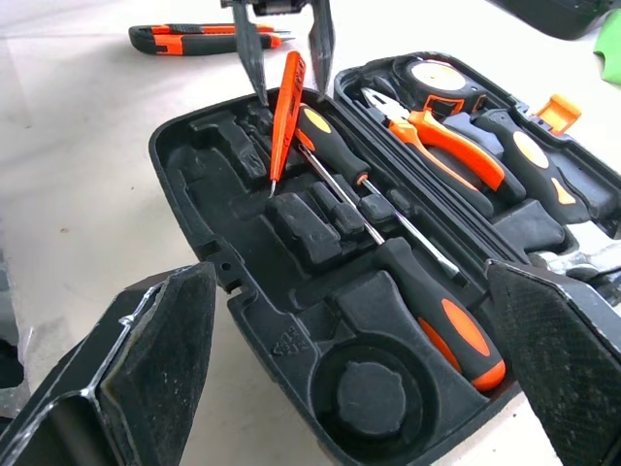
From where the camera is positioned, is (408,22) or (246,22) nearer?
(246,22)

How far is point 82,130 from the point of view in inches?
10.81

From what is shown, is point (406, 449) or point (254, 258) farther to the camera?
point (254, 258)

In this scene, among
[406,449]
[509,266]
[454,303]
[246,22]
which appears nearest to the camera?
[509,266]

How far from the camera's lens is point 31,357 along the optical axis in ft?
0.61

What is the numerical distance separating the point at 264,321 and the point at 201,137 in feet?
0.43

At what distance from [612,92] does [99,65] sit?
0.48 m

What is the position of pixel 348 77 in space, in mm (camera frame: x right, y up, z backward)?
(34, 122, -297)

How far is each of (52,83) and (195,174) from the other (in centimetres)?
16.7

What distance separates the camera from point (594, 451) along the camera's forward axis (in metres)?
0.06

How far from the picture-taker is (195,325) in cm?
8.4

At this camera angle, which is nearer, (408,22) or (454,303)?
(454,303)

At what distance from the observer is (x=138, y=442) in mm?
59

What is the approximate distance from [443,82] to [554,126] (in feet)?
0.32

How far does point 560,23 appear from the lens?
426 mm

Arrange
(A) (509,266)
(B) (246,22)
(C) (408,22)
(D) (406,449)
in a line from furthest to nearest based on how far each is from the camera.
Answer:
(C) (408,22)
(B) (246,22)
(D) (406,449)
(A) (509,266)

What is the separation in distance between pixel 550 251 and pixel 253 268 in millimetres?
181

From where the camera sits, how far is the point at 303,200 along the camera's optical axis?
23.6 centimetres

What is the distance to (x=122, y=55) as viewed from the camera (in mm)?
330

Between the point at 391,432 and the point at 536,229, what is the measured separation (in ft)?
0.53

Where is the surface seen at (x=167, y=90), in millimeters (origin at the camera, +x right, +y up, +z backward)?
(-111, 116, -308)

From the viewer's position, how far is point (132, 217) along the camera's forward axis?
0.774ft

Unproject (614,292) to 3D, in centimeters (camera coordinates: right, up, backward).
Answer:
(17.9, -3.4, -21.8)
